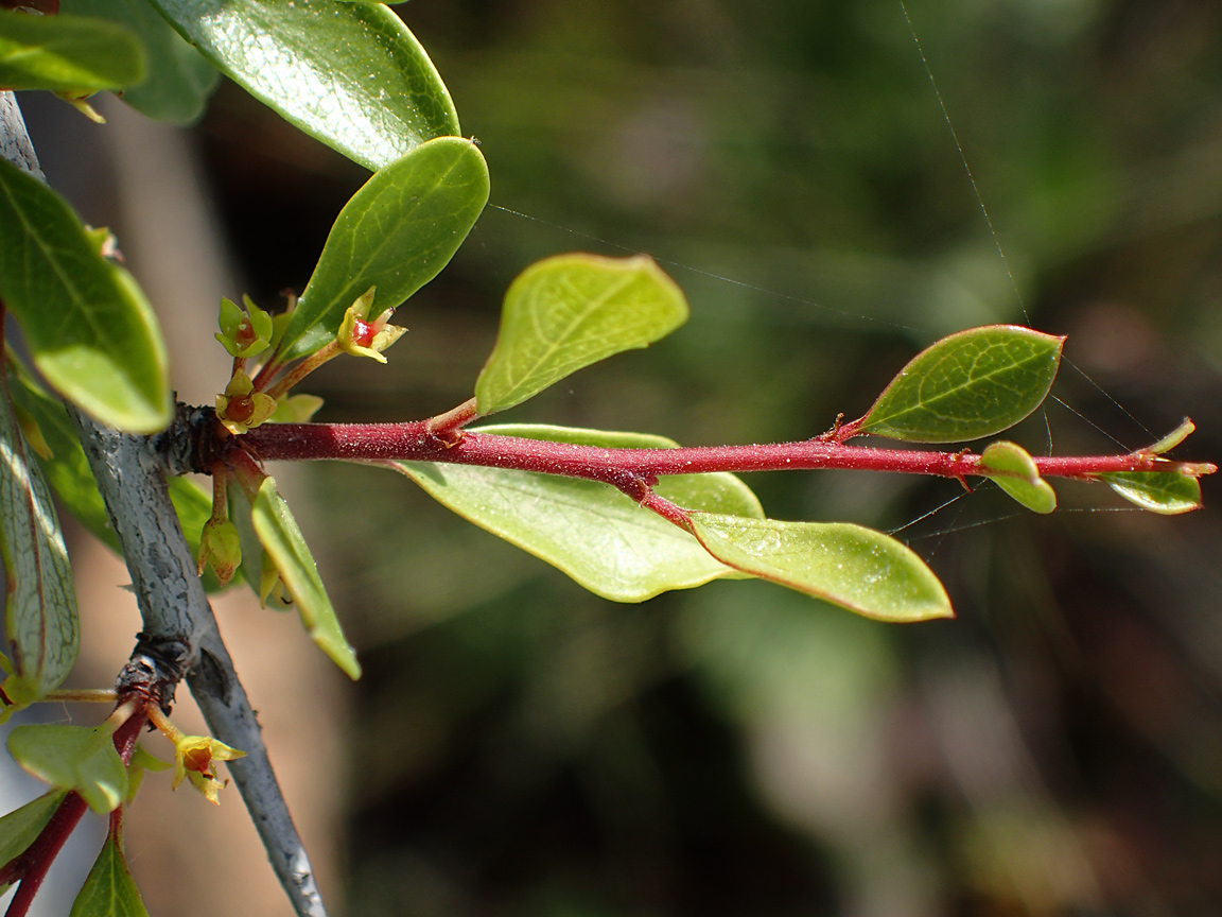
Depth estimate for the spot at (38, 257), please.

Around 3.3 cm.

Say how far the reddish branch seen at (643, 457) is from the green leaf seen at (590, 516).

Around 0.5 cm.

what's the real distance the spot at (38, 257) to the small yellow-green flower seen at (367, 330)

Around 1.3 cm.

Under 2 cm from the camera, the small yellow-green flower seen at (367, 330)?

No.

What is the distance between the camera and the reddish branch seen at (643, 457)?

Around 4.1 cm.

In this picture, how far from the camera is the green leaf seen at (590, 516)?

Around 4.5 cm.

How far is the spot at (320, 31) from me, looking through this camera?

Around 4.3 cm.

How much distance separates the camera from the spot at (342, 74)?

Around 4.3 cm.

